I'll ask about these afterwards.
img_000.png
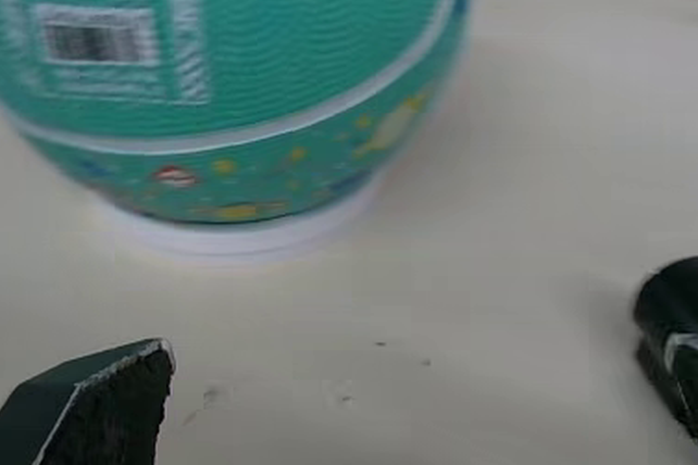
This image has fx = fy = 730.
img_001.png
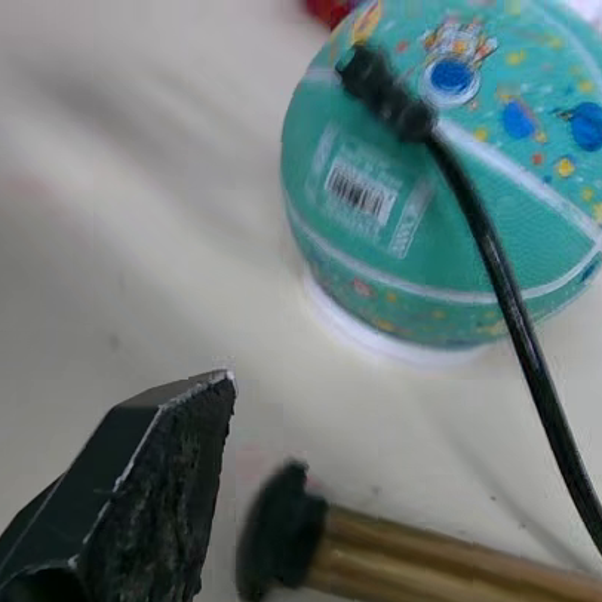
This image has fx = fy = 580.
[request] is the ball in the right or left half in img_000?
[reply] Left.
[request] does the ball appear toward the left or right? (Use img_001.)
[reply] Right.
